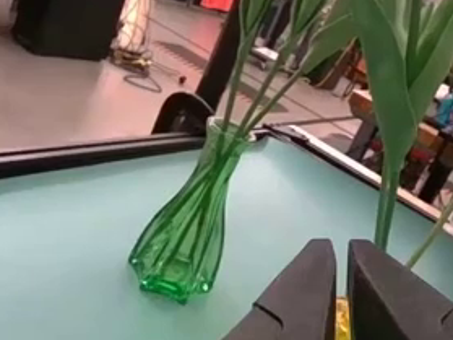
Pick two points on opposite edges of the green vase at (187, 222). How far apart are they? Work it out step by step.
Actual size ~ 12.6 cm
Edges: (163, 293), (220, 128)
Apparent size = sqrt((220 - 163)**2 + (293 - 128)**2) = 175 px
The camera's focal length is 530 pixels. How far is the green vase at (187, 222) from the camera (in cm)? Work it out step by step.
Depth = focal length * actual size / apparent size = 530 * 12.6 / 175 = 38.2 cm
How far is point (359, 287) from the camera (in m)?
0.087
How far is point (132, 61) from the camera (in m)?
3.960
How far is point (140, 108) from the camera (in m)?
3.268
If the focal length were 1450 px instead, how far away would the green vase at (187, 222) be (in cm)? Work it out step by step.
Depth = focal length * actual size / apparent size = 1450 * 12.6 / 175 = 104.4 cm
